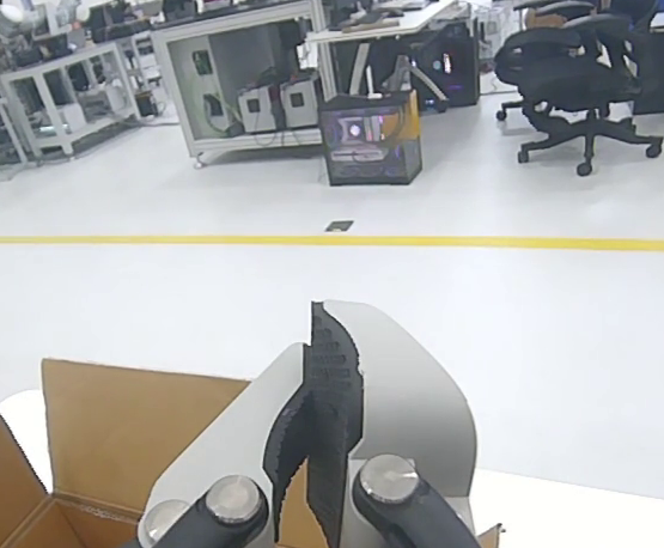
Relative to the camera, the point at (7,212) sits at a depth of 3.76 m.
distance from the point at (341,59) to the point at (7,212) is roughly 2.36 m
A string stretched from the point at (653,262) to the point at (50,116) would measure 4.46 m.
